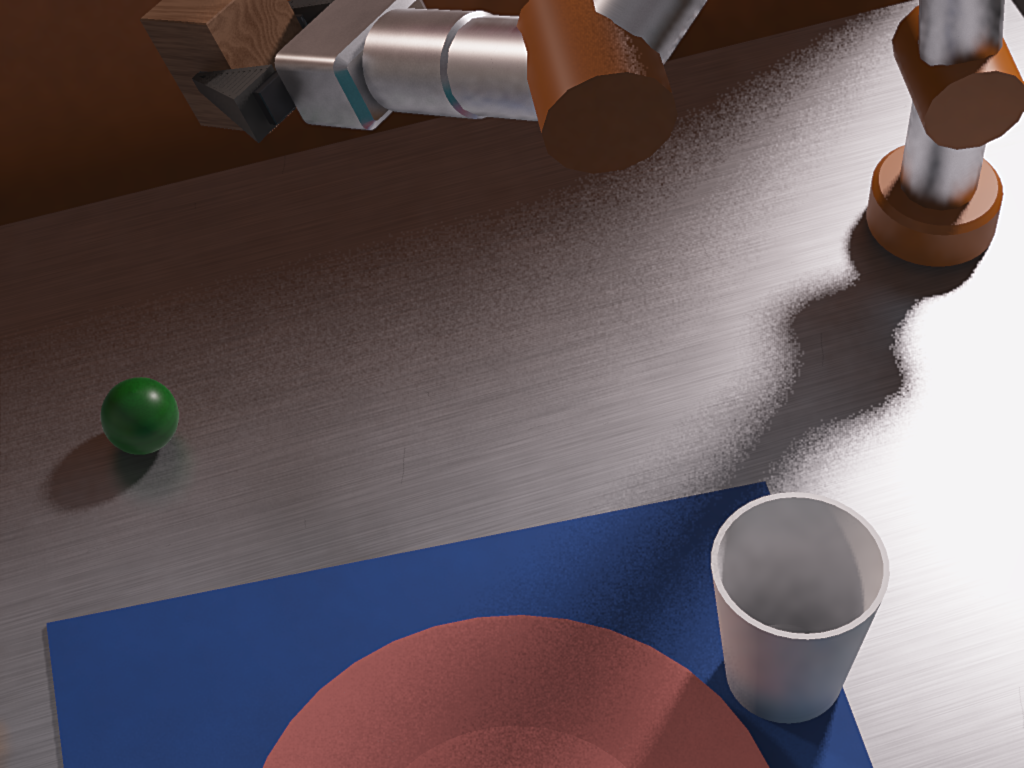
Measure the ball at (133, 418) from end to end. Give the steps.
Physical size: about 4.2 cm
Endpoints: (105, 432), (174, 398)
Size in pixels = sqrt((174 - 105)^2 + (432 - 398)^2) = 77 px
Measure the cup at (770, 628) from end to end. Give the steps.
Physical size: about 11.5 cm
Endpoints: (738, 700), (830, 499)
Size in pixels = sqrt((830 - 738)^2 + (700 - 499)^2) = 221 px
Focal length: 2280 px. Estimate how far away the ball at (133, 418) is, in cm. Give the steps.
Depth = focal length * physical size / size in pixels = 2280 * 4.2 / 77 = 124.4 cm
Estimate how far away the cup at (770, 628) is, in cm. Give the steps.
Depth = focal length * physical size / size in pixels = 2280 * 11.5 / 221 = 118.6 cm
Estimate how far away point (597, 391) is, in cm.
129.2
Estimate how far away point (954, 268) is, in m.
1.35
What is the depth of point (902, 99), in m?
1.44
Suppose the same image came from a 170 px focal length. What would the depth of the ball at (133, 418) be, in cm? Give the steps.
Depth = focal length * physical size / size in pixels = 170 * 4.2 / 77 = 9.3 cm
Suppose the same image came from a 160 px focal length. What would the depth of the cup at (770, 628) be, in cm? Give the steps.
Depth = focal length * physical size / size in pixels = 160 * 11.5 / 221 = 8.3 cm
